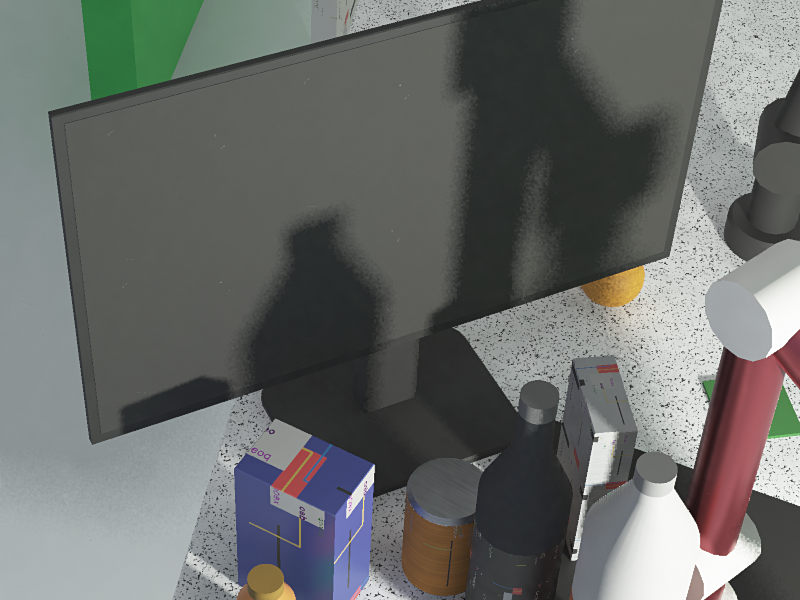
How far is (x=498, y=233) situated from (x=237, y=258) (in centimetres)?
26.0

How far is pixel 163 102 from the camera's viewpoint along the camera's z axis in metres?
1.314

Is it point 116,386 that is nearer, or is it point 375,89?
point 375,89

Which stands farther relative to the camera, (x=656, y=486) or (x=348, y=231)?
(x=348, y=231)

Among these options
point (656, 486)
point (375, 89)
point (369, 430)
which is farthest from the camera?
point (369, 430)

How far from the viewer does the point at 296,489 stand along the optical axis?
1.436 metres

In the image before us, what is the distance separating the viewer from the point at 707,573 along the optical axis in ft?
4.733

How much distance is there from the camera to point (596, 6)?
145.3cm

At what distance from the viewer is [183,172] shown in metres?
1.370

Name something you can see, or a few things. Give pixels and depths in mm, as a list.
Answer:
- bottle [522,509]: 1384 mm
- box [594,438]: 1478 mm

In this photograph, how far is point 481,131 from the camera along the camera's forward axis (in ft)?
4.894

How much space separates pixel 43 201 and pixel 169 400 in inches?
66.68

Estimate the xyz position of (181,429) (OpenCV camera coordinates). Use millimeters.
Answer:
(-346, 205, 2797)

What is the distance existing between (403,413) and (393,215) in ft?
0.862

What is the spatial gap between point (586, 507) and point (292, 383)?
0.337m

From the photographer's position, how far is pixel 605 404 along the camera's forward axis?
1.498m

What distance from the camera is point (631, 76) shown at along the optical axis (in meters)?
1.531

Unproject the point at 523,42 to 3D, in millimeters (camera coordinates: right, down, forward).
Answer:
(101, -210, 1443)
